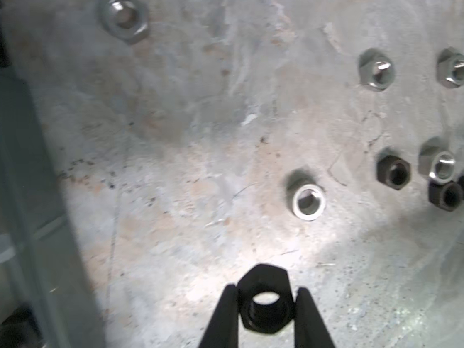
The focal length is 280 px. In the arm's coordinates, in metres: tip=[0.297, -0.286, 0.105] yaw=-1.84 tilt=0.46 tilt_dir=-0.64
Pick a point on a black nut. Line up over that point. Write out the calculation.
Black nut: pixel (267, 319)
Spot straight below the gripper: (260, 299)
Offset right in the image ≈ 0.001 m
Offset up in the image ≈ -0.003 m
Image right, in the arm's axes = (cos(yaw), sin(yaw)) = (cos(-1.84), sin(-1.84)) = (-0.266, -0.964)
Image up, in the arm's axes = (-sin(yaw), cos(yaw)) = (0.964, -0.266)
Move = offset right × image right + offset up × image up = 0.001 × (-0.266, -0.964) + (-0.003) × (0.964, -0.266) = (-0.003, 0.000) m
New position = tip + move = (0.297, -0.286) + (-0.003, 0.000) = (0.294, -0.286) m
Length of the move = √((-0.003)² + 0.000²) = 0.003 m
Lined up before the move (within 0.02 m)? 0.003 < 0.02, so yes
